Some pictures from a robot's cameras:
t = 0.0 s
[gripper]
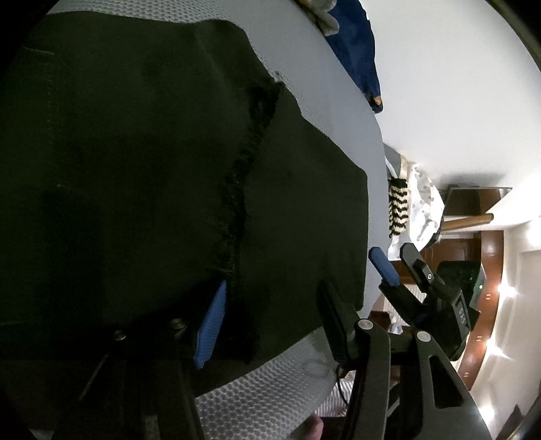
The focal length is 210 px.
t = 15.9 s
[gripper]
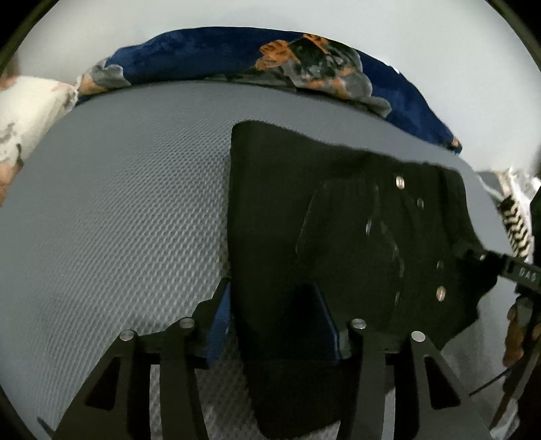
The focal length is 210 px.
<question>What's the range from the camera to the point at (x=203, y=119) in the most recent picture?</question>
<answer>22.7 cm, roughly.</answer>
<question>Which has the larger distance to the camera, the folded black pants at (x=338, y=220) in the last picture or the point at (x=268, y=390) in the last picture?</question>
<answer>My answer is the folded black pants at (x=338, y=220) in the last picture.</answer>
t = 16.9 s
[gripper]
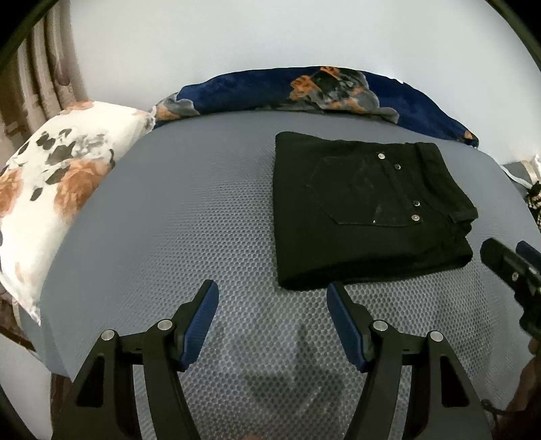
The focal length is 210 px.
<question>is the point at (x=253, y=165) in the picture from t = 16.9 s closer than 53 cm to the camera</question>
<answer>Yes.</answer>
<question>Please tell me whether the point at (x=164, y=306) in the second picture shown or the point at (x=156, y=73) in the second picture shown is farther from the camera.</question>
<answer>The point at (x=156, y=73) in the second picture shown.</answer>
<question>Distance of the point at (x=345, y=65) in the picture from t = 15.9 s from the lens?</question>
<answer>Roughly 28.2 cm.</answer>
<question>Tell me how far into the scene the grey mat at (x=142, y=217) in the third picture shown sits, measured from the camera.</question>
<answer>About 26.7 cm.</answer>
